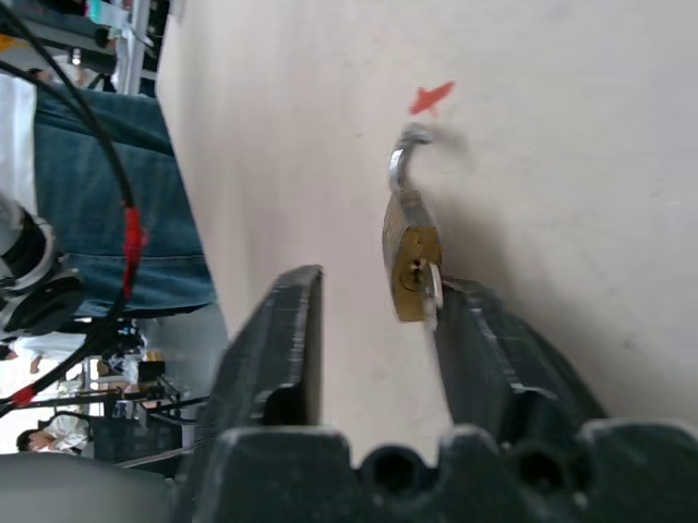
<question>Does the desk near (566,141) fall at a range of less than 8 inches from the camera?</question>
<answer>yes</answer>
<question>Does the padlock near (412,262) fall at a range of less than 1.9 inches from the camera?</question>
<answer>no</answer>
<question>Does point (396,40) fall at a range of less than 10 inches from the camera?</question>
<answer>yes</answer>
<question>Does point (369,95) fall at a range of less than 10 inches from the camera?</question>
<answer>yes</answer>
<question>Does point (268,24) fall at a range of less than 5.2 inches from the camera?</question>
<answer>no</answer>
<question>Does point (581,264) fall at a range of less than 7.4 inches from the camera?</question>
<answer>yes</answer>
